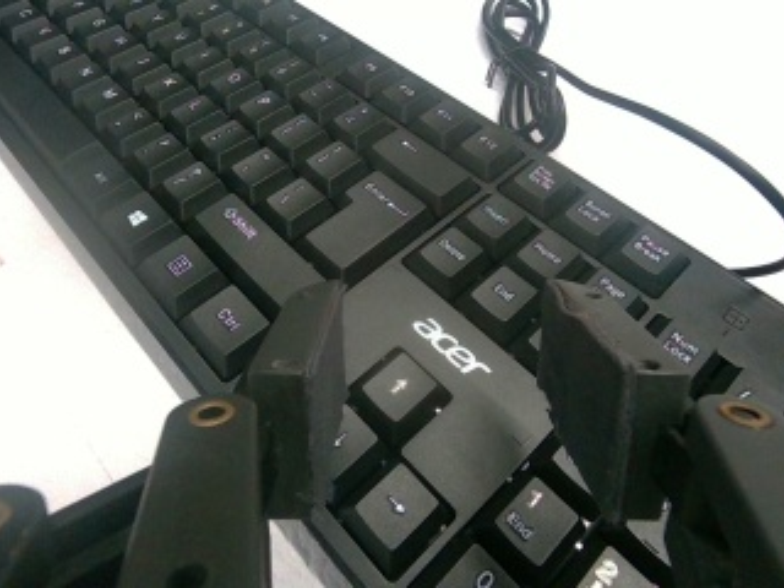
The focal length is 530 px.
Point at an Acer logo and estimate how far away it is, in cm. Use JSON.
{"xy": [427, 327], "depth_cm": 13.9}
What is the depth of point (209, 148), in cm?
17.1
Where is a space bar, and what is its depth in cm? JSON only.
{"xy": [37, 113], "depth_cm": 18.5}
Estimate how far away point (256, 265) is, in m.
0.146
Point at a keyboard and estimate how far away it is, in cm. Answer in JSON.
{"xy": [253, 165], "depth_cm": 16.6}
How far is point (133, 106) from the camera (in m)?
0.185
